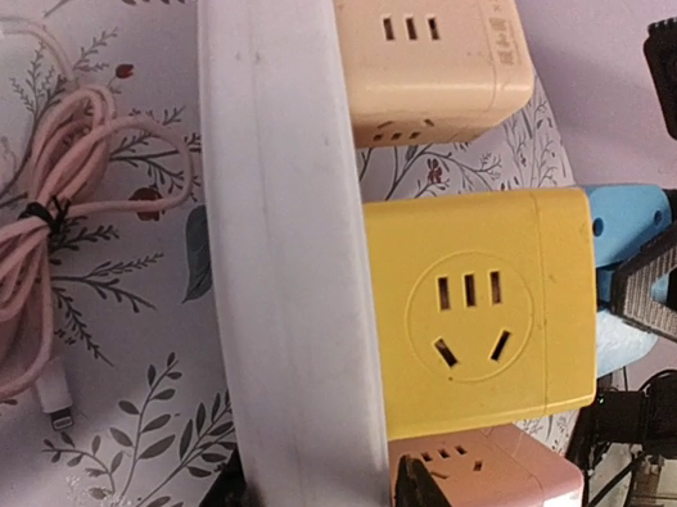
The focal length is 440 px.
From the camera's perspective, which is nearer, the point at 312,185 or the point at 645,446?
the point at 312,185

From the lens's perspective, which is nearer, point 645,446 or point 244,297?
point 244,297

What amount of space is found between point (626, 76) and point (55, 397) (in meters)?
0.581

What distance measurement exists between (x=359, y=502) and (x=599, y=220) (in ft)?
0.345

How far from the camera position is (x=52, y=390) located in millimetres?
101

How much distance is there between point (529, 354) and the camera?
108 mm

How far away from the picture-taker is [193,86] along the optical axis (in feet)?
0.476

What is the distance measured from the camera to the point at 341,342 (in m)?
0.078

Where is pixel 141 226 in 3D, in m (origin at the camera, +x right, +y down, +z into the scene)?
(-0.061, -0.009, 0.128)

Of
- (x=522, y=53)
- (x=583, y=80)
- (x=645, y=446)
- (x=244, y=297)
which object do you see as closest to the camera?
(x=244, y=297)

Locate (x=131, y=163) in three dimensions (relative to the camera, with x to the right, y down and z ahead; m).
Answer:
(-0.066, -0.029, 0.127)

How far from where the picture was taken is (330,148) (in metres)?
0.080

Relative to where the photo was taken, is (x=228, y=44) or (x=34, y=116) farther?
(x=34, y=116)

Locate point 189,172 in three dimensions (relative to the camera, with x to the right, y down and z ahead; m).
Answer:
(-0.050, -0.028, 0.141)

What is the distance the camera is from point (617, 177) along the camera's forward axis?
1.578ft

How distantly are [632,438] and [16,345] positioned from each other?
0.531m

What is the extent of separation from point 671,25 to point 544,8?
0.379 m

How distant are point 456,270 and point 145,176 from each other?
0.323 feet

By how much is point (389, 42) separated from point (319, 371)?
2.97 inches

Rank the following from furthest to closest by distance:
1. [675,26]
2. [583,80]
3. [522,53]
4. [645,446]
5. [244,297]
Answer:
[583,80] → [645,446] → [675,26] → [522,53] → [244,297]

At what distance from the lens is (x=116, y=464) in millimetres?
110

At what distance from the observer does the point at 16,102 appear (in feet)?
0.331

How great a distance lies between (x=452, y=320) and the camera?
10.8cm
